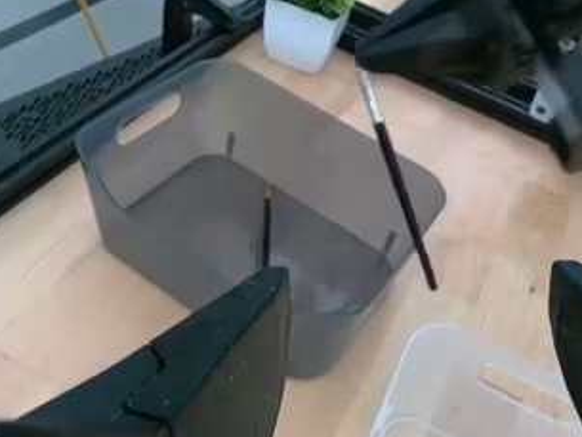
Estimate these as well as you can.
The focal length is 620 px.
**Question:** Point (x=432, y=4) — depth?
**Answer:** 30.0 centimeters.

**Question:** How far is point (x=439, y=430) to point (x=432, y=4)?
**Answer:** 24.1 centimeters.

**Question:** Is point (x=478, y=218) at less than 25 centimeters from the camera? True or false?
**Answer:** False.

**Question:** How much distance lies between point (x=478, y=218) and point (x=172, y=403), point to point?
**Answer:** 45.8 centimeters.

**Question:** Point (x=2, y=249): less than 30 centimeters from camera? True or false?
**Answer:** False.

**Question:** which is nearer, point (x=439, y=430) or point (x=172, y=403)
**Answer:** Point (x=172, y=403).

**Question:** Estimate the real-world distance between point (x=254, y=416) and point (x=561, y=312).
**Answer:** 5.1 centimeters.

